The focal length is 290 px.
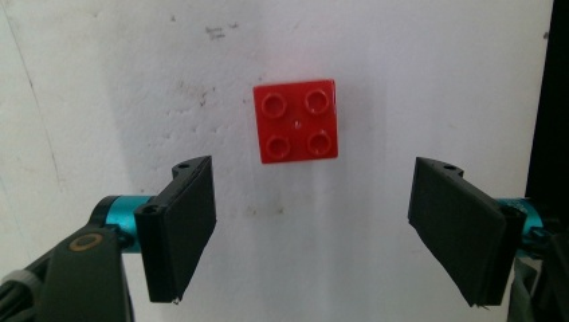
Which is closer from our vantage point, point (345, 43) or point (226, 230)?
point (345, 43)

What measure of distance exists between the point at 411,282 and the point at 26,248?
0.718ft

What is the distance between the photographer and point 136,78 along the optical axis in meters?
0.14

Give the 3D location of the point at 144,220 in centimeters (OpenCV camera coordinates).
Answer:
(-3.2, 1.4, 6.7)

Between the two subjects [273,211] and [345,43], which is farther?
[273,211]

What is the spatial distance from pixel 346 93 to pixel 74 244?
119 millimetres

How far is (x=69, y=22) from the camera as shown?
13.0 centimetres

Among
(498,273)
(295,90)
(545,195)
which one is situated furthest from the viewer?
(545,195)

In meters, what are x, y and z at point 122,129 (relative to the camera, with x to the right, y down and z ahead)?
(-0.080, -0.016, 0.143)

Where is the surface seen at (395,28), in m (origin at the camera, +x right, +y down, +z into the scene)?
(0.050, -0.060, 0.132)

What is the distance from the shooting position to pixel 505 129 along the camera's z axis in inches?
5.74

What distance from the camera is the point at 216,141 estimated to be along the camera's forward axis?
0.14 meters

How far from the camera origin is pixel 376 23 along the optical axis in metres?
0.13

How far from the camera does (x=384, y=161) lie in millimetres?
149

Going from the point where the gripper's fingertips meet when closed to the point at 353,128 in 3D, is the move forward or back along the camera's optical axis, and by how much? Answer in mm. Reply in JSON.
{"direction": "forward", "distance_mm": 31}

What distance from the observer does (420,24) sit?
13.2cm

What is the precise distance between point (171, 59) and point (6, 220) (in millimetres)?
127

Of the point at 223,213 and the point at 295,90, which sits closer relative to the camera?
the point at 295,90

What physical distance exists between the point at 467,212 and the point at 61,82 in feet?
0.57

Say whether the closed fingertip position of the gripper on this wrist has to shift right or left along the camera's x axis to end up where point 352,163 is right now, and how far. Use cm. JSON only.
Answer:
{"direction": "right", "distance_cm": 2.5}

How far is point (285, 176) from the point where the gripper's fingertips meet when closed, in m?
0.04

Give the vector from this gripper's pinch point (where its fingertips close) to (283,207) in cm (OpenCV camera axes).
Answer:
(-1.0, 1.7, 4.2)

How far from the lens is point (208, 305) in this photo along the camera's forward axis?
0.563ft

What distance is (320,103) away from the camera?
10.3 centimetres

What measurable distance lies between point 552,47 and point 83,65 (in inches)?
8.59

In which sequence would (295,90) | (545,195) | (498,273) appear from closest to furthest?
(498,273), (295,90), (545,195)

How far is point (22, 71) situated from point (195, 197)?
0.395ft
